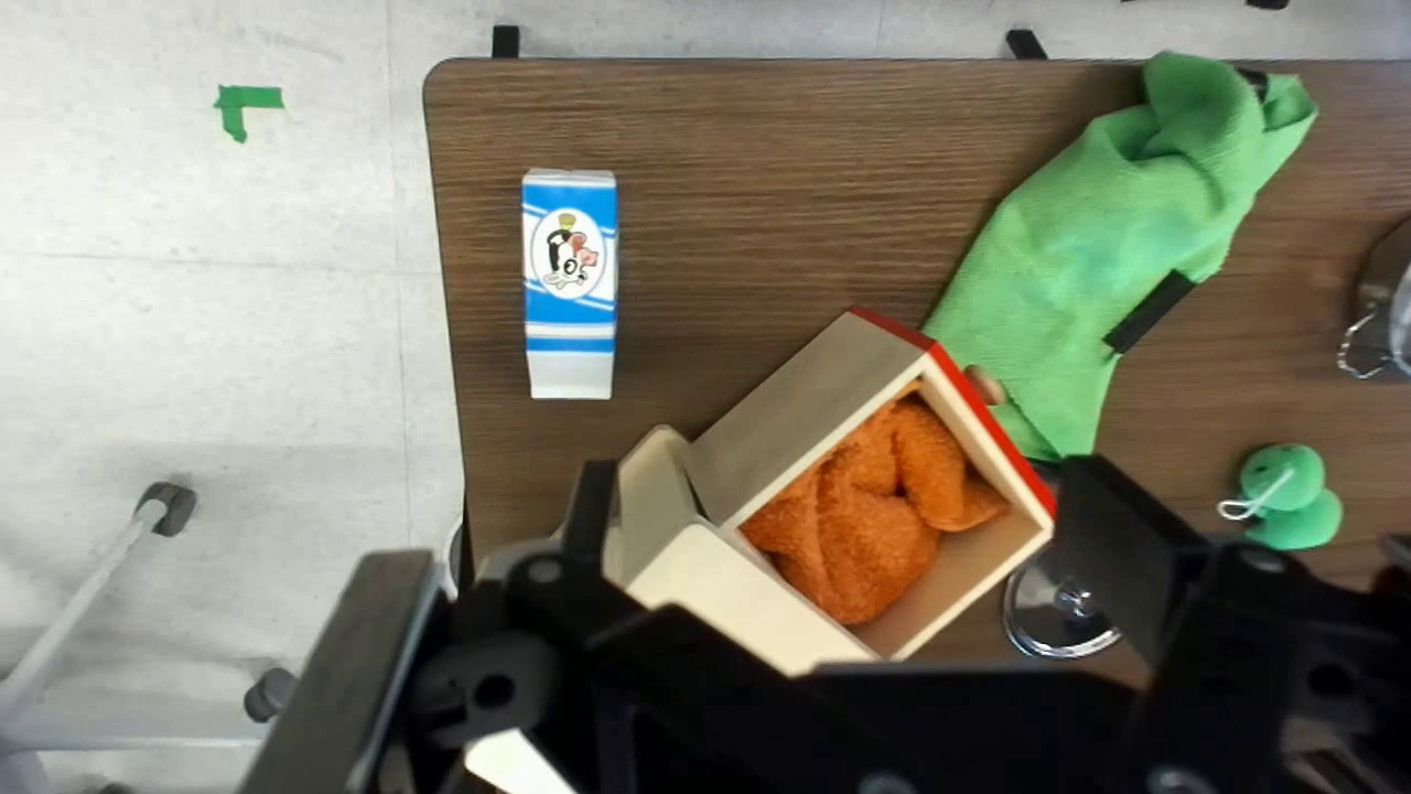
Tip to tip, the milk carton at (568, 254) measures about 10cm.
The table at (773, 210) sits 38cm from the camera.
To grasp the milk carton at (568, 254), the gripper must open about 4cm.
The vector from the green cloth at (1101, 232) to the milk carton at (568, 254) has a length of 24cm.
